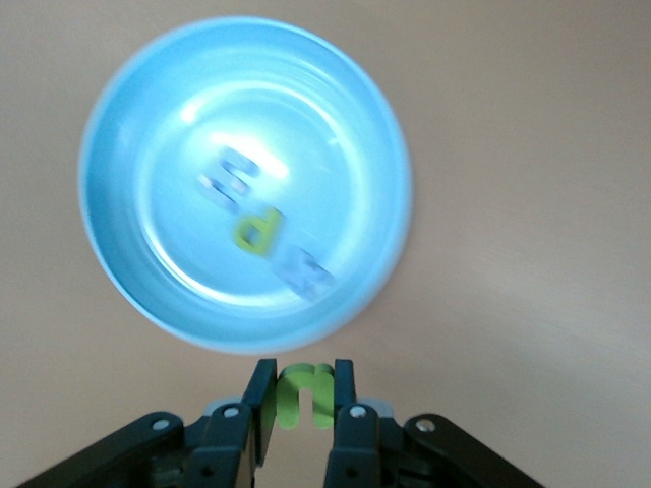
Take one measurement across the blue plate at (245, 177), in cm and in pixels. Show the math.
Actual size ≈ 19.7 cm
Opposite edges: (130, 301), (362, 69)
Apparent size = √((362 − 130)² + (301 − 69)²) = 328 px
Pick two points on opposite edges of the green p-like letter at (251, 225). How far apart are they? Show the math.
Actual size ≈ 2.4 cm
Opposite edges: (239, 220), (273, 235)
Apparent size = √((273 − 239)² + (235 − 220)²) = 37 px
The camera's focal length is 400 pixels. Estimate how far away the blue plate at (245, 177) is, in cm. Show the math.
Distance = focal length × actual size / apparent size = 400 × 19.7 / 328 = 24.0 cm
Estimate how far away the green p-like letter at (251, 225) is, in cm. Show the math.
Distance = focal length × actual size / apparent size = 400 × 2.4 / 37 = 25.9 cm
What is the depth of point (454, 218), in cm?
25.7
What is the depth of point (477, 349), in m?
0.264
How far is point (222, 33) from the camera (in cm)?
23.2
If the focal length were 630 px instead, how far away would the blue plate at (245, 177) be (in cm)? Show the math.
Distance = focal length × actual size / apparent size = 630 × 19.7 / 328 = 37.8 cm
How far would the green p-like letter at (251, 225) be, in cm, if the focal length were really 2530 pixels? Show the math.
Distance = focal length × actual size / apparent size = 2530 × 2.4 / 37 = 164.1 cm
